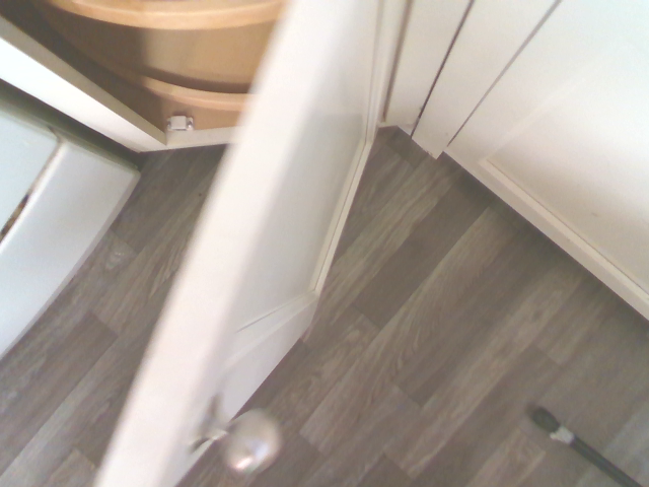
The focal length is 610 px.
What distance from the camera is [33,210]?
2.384 feet

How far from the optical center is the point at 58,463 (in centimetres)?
100.2

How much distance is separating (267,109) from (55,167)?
585 millimetres

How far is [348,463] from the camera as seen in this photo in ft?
3.181

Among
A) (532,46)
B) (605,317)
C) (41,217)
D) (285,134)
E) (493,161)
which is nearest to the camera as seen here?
(285,134)

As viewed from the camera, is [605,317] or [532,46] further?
[605,317]

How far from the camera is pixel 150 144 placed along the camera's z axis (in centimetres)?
90.2

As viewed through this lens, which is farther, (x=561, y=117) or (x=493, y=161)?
(x=493, y=161)

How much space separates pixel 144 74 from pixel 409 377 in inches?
23.75

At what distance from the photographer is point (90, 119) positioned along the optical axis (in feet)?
2.439

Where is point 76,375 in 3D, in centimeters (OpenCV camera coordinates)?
(-40.3, 22.2, 100.4)

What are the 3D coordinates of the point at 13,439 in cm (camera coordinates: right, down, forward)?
(-50.7, 32.7, 100.7)

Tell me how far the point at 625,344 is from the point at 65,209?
83.2cm

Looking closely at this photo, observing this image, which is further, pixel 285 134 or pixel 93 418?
pixel 93 418

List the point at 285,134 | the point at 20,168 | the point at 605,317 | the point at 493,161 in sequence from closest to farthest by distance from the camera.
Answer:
the point at 285,134 < the point at 20,168 < the point at 493,161 < the point at 605,317

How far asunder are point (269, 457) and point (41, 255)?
66.1cm

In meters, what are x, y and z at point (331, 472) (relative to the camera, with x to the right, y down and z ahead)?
(0.008, 0.366, 0.971)

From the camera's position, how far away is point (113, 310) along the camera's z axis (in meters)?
1.004

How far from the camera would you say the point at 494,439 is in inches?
37.66

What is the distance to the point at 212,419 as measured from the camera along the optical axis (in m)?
0.255

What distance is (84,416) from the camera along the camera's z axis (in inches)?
39.42

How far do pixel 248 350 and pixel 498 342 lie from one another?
2.349 ft

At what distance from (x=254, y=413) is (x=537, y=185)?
0.613m
